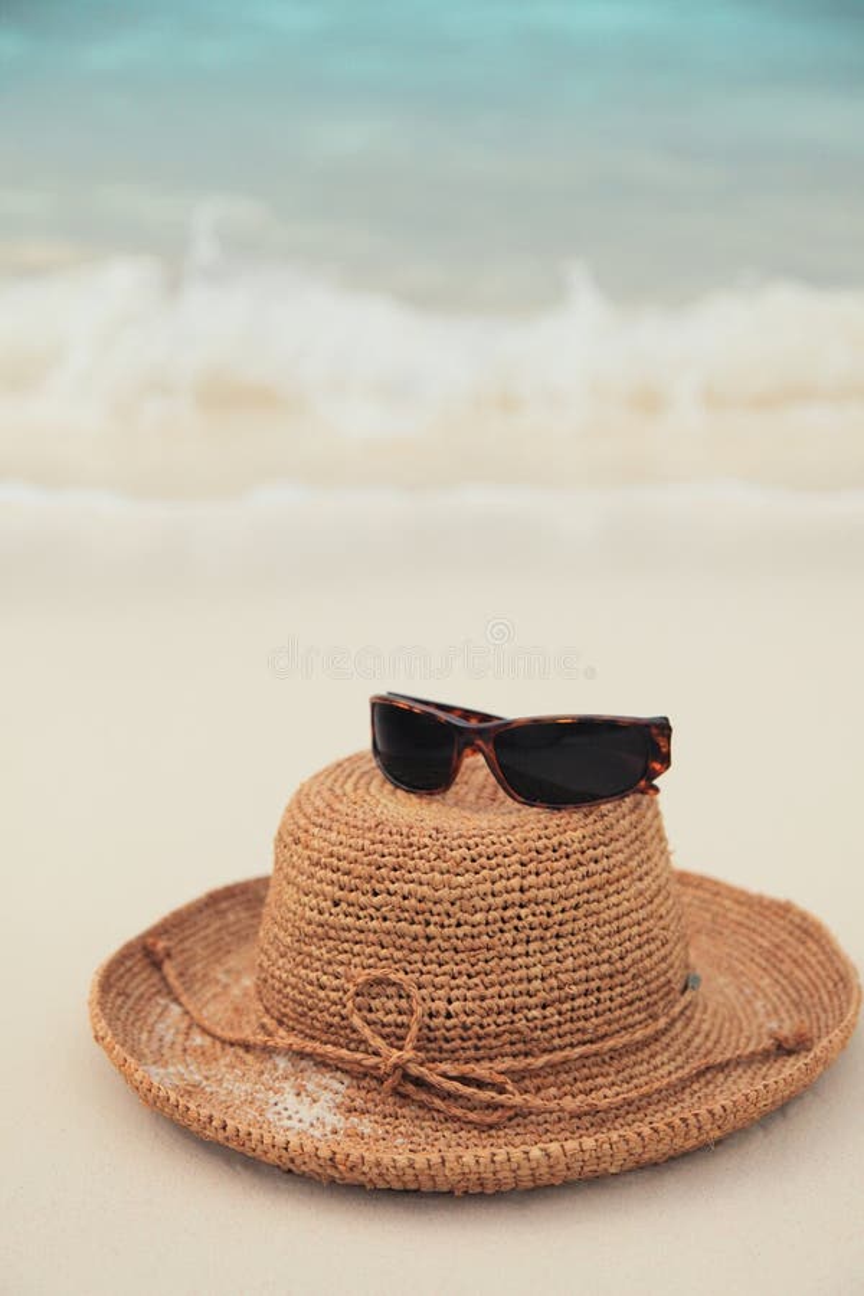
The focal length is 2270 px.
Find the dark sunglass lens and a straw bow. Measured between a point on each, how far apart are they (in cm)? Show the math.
Dark sunglass lens: at (572, 761), depth ≈ 98.7 cm
Straw bow: at (426, 1073), depth ≈ 94.8 cm
Difference in the image plane ≈ 14.3 cm
Depth difference = 98.7 - 94.8 = 3.9 cm
Distance = √(difference in the image plane² + depth difference²) = √(14.3² + 3.9²) = 14.8 cm
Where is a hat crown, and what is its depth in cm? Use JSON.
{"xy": [468, 916], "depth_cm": 96.1}
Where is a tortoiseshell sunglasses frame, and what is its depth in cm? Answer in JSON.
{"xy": [487, 730], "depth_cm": 99.7}
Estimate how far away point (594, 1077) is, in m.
0.974
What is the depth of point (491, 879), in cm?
96.2
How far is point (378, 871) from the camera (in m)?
0.975
